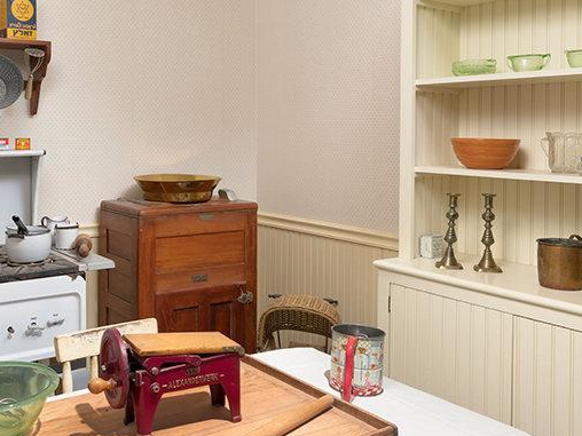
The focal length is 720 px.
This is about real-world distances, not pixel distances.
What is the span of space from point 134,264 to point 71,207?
22.0 inches

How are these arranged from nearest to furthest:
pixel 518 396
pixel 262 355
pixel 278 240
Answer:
pixel 262 355
pixel 518 396
pixel 278 240

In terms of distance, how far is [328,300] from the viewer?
383 centimetres

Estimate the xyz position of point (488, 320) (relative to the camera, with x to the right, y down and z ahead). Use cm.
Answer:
(68, 36, 261)

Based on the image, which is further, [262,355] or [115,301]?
[115,301]

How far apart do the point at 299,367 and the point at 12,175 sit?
2.06 m

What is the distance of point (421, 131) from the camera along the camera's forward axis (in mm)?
3016

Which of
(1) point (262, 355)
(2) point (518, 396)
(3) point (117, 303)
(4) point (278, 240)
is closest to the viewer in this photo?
(1) point (262, 355)

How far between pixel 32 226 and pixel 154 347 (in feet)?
6.59

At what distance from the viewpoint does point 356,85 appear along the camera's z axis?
12.4 feet

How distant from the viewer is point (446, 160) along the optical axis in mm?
3143

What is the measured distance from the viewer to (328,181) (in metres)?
3.96

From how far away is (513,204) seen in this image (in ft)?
10.0

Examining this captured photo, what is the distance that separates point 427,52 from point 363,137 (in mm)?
789

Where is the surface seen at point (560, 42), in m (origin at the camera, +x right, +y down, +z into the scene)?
(0.99, -0.65, 2.88)

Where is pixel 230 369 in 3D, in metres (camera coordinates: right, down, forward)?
(-0.13, 0.33, 1.56)

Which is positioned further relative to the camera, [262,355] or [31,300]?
[31,300]

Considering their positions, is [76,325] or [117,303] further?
[117,303]

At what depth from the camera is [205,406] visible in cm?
162

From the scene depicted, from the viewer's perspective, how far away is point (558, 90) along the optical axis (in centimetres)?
291

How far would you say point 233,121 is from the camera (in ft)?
14.3

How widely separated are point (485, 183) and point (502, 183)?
78 mm

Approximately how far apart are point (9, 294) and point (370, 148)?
1.91 metres
